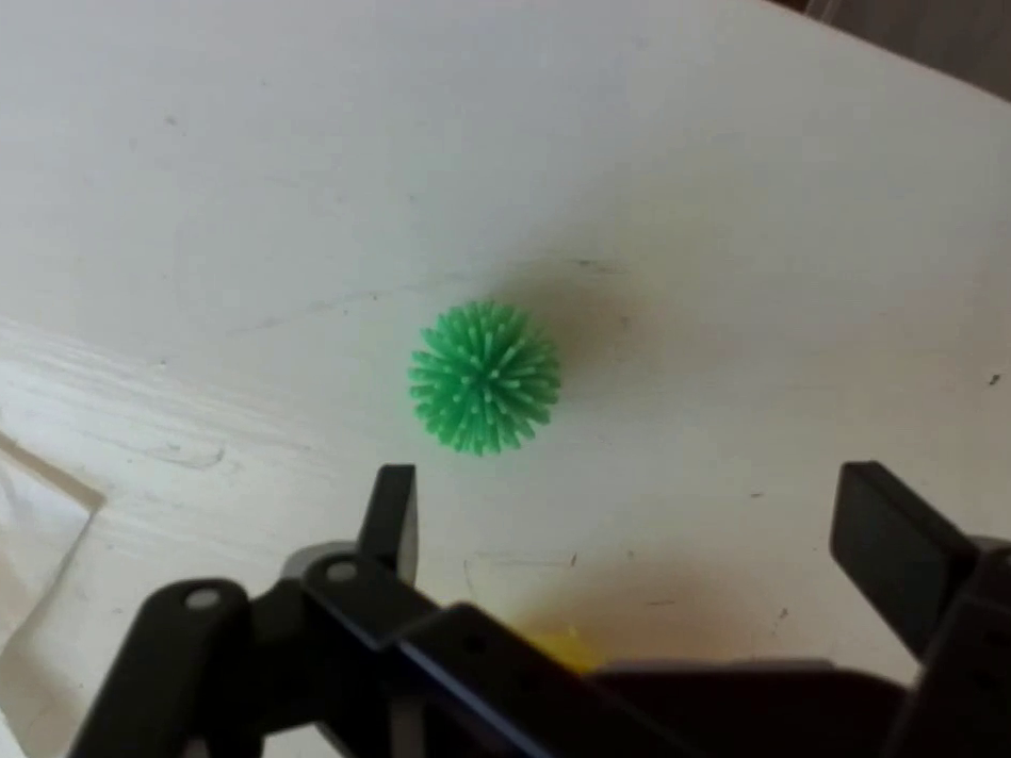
Input: How about the spiky green toy, does it exceed 2.5 centimetres across?
Output: yes
Input: what is distance of the spiky green toy to the camera
I need it in cm.
Output: 19.1 centimetres
